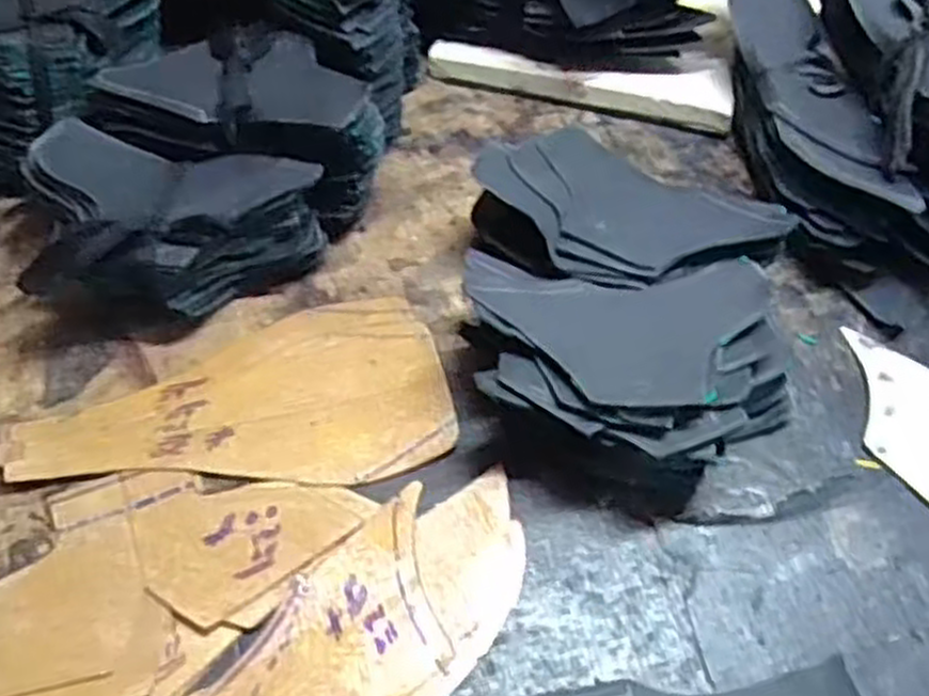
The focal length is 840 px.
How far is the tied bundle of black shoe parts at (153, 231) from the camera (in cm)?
46.6
